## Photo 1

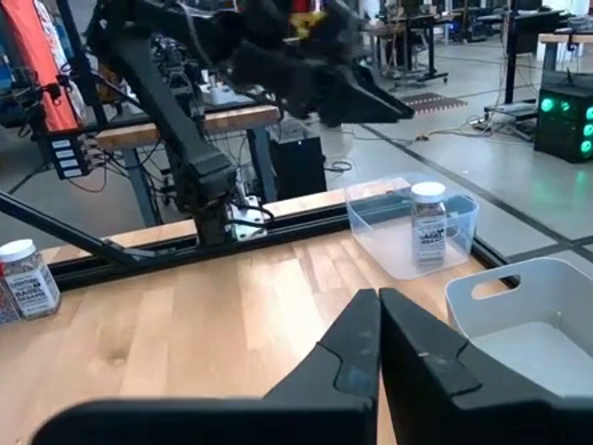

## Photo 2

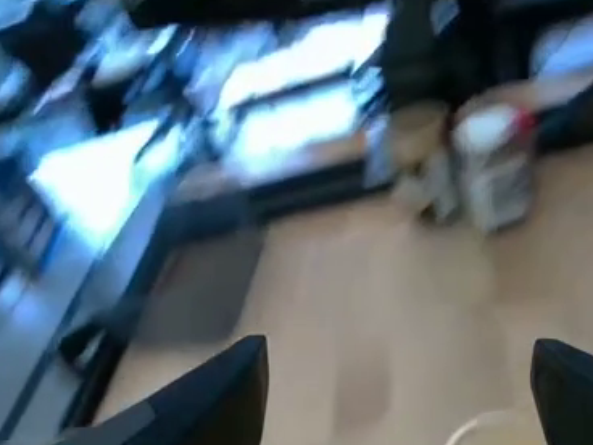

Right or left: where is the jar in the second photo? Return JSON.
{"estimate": "right"}

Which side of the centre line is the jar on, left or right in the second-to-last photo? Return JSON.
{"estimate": "left"}

